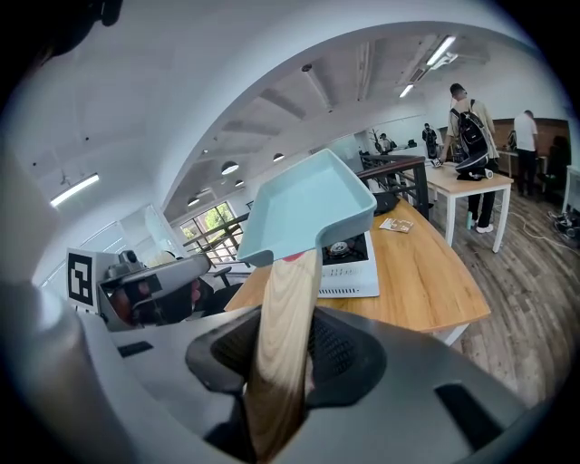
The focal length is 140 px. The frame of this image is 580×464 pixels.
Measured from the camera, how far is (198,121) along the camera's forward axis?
1164 mm

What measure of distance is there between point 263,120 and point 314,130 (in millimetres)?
2158

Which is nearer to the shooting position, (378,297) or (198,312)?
(378,297)

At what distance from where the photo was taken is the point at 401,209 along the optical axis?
705mm

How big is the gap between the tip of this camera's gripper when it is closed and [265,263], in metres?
0.05

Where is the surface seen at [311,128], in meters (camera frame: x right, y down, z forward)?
(0.803, -4.277, 4.670)

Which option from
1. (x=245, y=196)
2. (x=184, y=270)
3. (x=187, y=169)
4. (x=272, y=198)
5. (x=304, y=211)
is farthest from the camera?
(x=245, y=196)

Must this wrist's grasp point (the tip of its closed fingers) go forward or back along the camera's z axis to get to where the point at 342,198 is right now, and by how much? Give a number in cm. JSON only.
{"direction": "forward", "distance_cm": 5.3}

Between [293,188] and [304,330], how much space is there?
0.688ft

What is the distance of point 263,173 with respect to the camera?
20.537 ft

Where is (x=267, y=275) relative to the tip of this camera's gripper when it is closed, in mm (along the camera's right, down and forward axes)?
(-117, 160, 596)

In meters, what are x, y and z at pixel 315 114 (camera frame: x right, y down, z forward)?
(0.955, -4.679, 4.297)

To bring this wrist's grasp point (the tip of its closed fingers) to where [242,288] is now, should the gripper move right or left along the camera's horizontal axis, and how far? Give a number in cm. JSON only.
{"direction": "left", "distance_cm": 25.4}

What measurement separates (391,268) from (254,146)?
20.643 ft

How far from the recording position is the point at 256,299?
57.5 cm

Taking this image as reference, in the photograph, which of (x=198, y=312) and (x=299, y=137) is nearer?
(x=198, y=312)

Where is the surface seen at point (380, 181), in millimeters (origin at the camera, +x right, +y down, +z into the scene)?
(2425, -1451, 3232)

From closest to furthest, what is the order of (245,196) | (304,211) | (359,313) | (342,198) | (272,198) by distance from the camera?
(342,198)
(304,211)
(272,198)
(359,313)
(245,196)

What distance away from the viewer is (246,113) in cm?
301.5

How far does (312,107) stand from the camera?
12.521 feet

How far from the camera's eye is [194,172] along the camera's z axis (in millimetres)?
4057

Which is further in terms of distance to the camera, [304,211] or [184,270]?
[304,211]

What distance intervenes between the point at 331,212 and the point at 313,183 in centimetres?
7.9

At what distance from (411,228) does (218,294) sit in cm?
169.3

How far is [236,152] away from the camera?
4670 millimetres

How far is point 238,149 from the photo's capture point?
15.155ft

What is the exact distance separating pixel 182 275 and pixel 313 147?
20.850 ft
